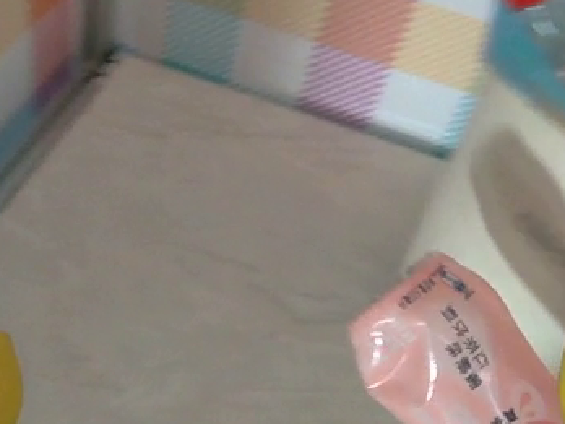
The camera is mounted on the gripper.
Per the end effector's camera, does it need to go up or down to point at the bottle @ column 457, row 382?
Answer: In the camera picture, the jaws need to travel toward the bottle @ column 457, row 382 by going down.
gripper pushed 30 centimetres where it points... still short of the bottle @ column 457, row 382? Reply YES or NO.
Answer: NO.
State the lateral offset of the bottle @ column 457, row 382 with respect to the gripper tips. Measure in centimeters.
Answer: The left/right displacement of the bottle @ column 457, row 382 relative to the tool tip is 6.9 centimetres to the right.
